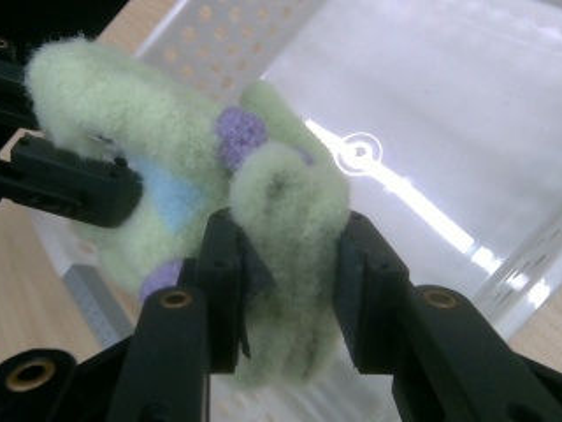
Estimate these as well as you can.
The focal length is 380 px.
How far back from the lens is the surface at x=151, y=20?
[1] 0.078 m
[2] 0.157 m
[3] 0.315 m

3

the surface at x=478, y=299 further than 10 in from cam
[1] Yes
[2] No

2

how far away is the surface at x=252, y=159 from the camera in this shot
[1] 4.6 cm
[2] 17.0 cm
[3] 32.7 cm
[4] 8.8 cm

4

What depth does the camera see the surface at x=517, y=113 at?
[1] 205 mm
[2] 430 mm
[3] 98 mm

1

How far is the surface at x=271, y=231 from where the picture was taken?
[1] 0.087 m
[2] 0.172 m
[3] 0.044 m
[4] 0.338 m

1

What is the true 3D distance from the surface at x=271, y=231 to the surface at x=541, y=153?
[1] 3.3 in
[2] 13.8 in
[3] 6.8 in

3

